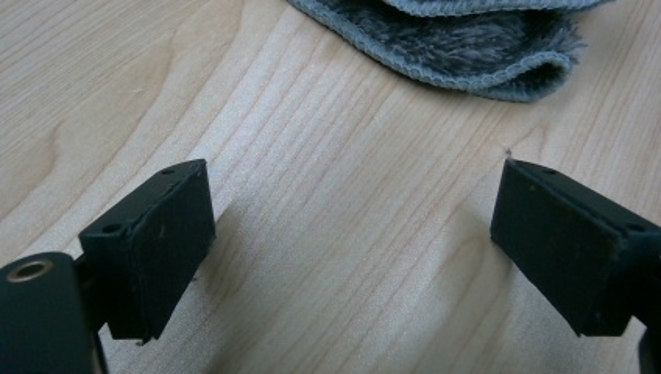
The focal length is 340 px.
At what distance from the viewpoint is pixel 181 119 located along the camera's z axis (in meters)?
0.117

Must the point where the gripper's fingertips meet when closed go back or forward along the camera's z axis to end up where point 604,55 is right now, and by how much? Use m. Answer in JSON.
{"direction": "forward", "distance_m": 0.020}

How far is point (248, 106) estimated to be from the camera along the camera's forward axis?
119mm

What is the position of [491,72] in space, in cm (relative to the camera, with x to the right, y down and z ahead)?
(5.4, -3.8, 11.2)

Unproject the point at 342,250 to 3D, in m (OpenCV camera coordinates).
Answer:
(0.003, 0.019, 0.100)

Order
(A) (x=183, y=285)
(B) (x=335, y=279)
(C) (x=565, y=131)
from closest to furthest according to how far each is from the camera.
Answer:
(A) (x=183, y=285)
(B) (x=335, y=279)
(C) (x=565, y=131)

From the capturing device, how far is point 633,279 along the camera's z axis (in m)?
0.060

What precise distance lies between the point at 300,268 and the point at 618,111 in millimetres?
125

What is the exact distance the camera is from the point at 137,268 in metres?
0.060

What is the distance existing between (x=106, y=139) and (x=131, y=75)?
1.08 inches

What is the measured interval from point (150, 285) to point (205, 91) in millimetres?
80

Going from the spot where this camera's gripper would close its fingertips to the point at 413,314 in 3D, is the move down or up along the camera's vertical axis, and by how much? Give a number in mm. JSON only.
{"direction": "down", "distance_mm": 33}

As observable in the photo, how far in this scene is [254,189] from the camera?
0.351 ft

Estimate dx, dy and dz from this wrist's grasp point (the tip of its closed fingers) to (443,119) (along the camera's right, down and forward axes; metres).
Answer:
(0.030, -0.026, 0.007)

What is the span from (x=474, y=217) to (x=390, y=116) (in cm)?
4.4

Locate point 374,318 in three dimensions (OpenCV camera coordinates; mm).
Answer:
(12, 36, 92)

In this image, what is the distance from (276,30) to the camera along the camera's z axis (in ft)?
0.440

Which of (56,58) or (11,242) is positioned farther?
(56,58)

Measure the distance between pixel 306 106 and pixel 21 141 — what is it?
96 millimetres

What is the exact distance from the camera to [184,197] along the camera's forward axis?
76mm

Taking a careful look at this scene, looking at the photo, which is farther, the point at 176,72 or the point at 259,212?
the point at 176,72

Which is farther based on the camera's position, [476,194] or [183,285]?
[476,194]

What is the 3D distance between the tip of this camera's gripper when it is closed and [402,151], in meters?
0.020

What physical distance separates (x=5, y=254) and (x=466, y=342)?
132mm

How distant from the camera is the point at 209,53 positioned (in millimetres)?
129

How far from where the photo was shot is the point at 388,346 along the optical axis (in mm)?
89

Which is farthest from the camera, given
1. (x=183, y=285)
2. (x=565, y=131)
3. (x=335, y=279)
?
(x=565, y=131)
